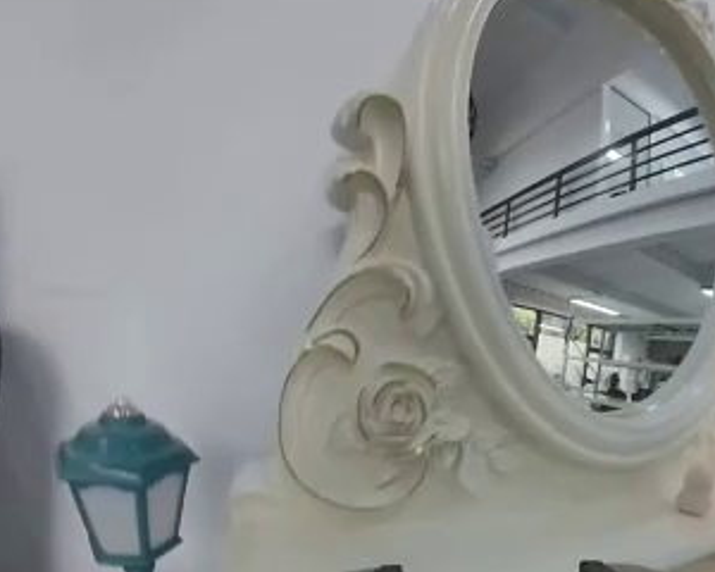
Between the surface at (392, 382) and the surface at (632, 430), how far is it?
About 25.7 cm.
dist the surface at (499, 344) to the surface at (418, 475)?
About 12.3 cm.
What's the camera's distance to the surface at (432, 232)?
About 26.9 cm.
